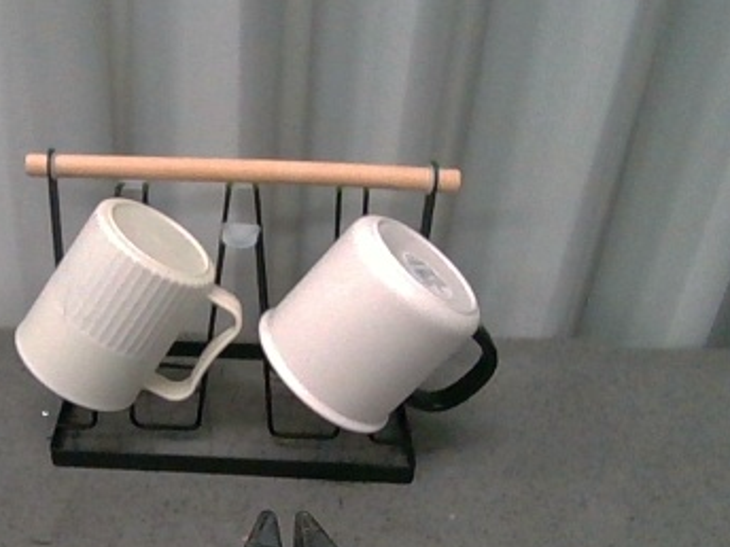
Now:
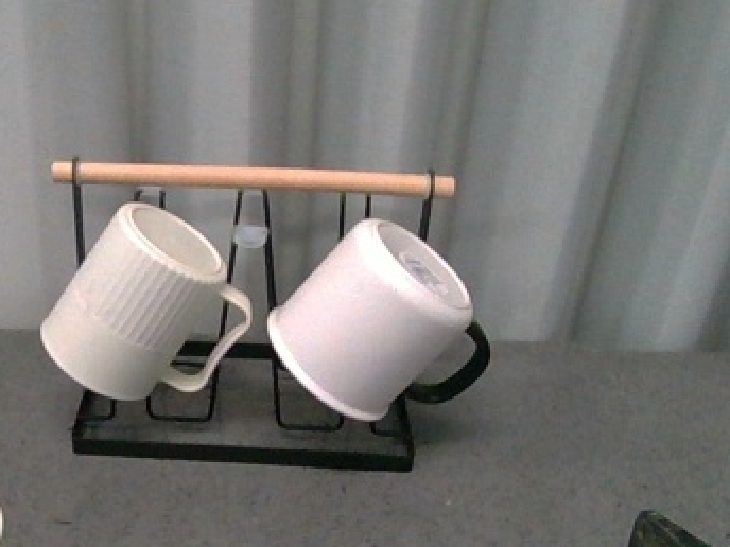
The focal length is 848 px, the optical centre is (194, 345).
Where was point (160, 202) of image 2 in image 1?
[143, 196]
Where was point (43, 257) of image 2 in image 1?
[20, 252]
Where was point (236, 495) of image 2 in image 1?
[226, 510]
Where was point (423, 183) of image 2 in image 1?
[426, 176]
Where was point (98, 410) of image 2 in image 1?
[79, 418]
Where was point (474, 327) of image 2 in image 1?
[481, 332]
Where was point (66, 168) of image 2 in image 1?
[41, 161]
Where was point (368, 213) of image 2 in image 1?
[366, 204]
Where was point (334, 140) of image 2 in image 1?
[328, 131]
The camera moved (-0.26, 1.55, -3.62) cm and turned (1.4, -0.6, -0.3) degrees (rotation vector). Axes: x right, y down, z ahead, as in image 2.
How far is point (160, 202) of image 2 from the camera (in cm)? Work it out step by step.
Same point in image 1: (143, 196)
Lens distortion: small
With the camera's turn undone = (143, 196) rotated by (-1.4, 0.6, 0.3) degrees = (153, 217)
Shift in y = 217 - 202 = 15 px
Pixels from centre = 217 - 345 = -128 px
Depth = (focal length · move down - pixels from centre · move ahead) / shift = (848 · 1.55 - (-128) · (-3.62)) / 15 = (1314.4 - 463.36) / 15 = 851.04 / 15 = 56.7 cm
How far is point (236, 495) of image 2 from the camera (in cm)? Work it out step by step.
Same point in image 1: (226, 510)
Lens distortion: small
With the camera's turn undone = (226, 510) rotated by (-1.4, 0.6, 0.3) degrees = (234, 532)
Shift in y = 532 - 495 = 37 px
Pixels from centre = 532 - 345 = 187 px
Depth = (focal length · move down - pixels from centre · move ahead) / shift = (848 · 1.55 - 187 · (-3.62)) / 37 = (1314.4 - (-676.94)) / 37 = 1991.34 / 37 = 53.8 cm
